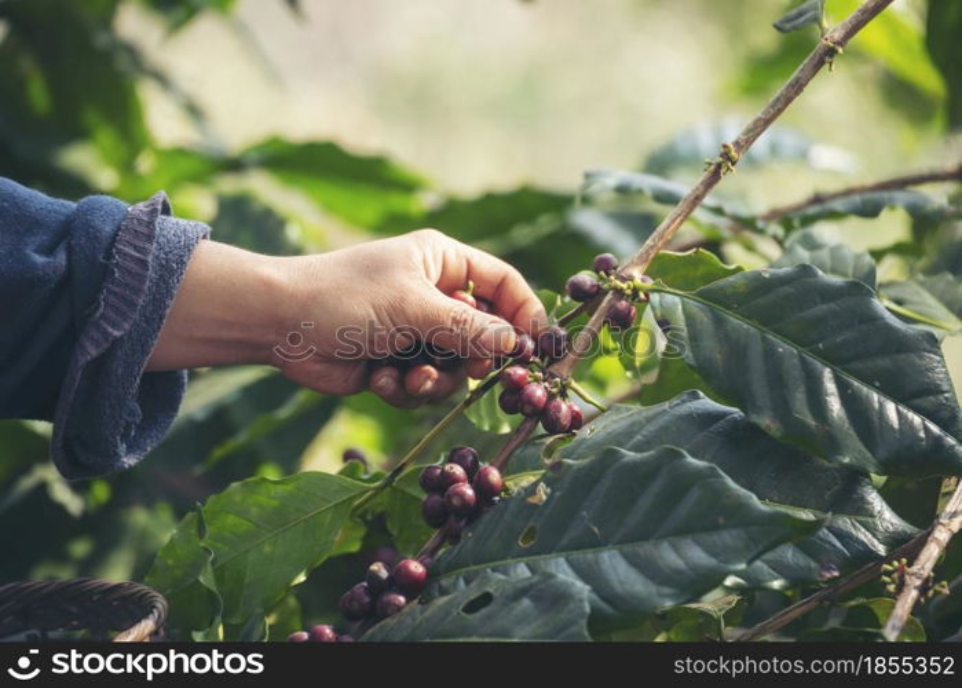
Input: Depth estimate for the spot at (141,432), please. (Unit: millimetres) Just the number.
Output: 879
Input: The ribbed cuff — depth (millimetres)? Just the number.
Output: 819
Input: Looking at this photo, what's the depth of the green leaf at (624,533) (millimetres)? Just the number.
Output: 691
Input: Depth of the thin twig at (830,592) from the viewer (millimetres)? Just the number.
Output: 732
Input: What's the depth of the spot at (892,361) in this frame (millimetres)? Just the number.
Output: 742
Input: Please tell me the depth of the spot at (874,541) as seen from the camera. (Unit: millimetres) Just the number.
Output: 719
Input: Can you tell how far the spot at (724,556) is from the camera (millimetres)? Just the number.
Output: 663
